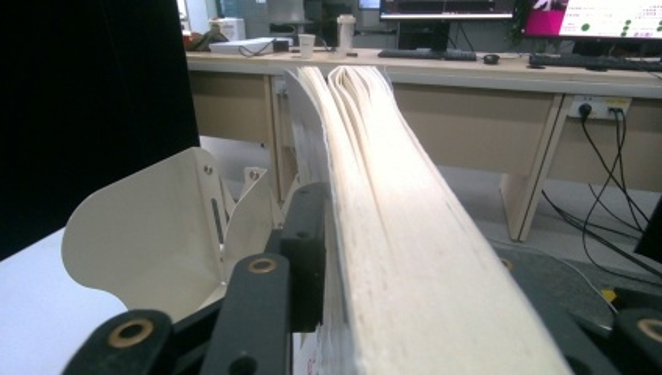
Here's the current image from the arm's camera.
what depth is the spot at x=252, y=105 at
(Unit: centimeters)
163.9 centimeters.
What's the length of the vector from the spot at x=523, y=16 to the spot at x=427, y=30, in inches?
16.8 inches.
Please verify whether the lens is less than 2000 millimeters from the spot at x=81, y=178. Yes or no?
Yes.
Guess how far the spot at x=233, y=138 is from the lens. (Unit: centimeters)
177.3 centimeters.
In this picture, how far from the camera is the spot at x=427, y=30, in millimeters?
1698 millimeters.
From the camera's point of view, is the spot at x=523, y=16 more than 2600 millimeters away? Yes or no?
No.
